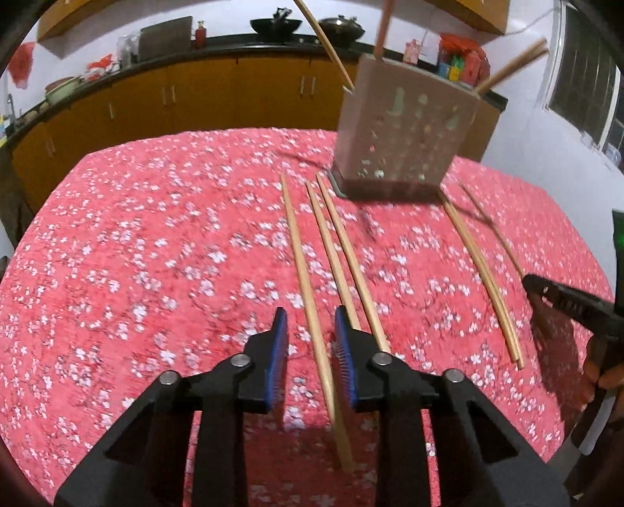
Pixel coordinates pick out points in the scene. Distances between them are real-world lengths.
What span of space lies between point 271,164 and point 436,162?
0.190 m

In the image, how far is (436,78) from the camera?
5.66 inches

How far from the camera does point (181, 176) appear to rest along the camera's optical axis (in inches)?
9.51

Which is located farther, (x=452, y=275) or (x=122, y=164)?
(x=122, y=164)

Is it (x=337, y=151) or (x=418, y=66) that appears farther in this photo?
(x=418, y=66)

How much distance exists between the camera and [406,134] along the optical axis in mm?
193

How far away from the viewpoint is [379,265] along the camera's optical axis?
189 mm

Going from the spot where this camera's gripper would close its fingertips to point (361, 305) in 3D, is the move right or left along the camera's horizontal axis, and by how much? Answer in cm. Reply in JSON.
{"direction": "right", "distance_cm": 3.5}

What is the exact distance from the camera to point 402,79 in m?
0.146

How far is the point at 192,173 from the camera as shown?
24.6 centimetres

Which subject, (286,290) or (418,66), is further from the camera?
(418,66)

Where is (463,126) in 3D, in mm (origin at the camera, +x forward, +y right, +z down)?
(188, 157, -131)

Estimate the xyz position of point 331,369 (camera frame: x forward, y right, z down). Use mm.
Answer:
(132, 12, 69)

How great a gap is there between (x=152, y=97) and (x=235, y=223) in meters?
1.350

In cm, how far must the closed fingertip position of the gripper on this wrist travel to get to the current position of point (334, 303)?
3.6

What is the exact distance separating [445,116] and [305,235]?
178mm

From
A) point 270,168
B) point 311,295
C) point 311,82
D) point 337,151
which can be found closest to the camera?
point 311,295

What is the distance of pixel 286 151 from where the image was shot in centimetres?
29.7

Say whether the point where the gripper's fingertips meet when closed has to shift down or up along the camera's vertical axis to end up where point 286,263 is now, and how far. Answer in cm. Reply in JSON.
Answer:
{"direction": "up", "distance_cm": 2.8}

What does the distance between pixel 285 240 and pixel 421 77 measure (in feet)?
0.598

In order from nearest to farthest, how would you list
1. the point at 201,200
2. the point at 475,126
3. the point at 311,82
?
the point at 201,200 < the point at 311,82 < the point at 475,126

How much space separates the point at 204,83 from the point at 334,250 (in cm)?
130.4

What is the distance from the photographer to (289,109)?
3.870 feet

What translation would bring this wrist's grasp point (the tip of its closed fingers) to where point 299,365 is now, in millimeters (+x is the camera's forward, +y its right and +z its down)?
(1, -7, 31)

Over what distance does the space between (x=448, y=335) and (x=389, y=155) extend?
0.169m

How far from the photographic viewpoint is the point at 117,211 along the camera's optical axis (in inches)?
7.64

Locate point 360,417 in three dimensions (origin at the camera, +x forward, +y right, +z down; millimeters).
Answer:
(113, 28, 94)
